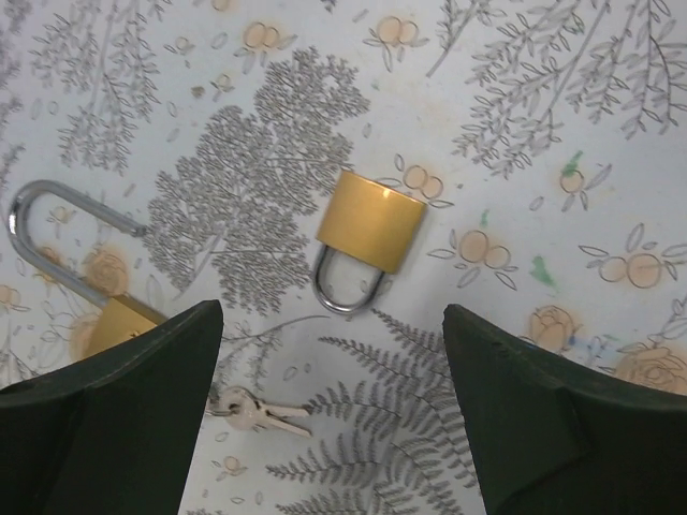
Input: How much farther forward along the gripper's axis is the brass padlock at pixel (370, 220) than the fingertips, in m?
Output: 0.037 meters or so.
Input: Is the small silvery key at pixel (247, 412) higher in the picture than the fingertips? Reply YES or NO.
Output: NO.
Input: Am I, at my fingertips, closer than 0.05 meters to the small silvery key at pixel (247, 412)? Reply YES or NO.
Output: NO.
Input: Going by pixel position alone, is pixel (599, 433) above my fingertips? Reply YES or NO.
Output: NO.
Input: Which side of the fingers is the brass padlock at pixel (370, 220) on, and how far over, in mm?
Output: It comes to 15 millimeters to the right.
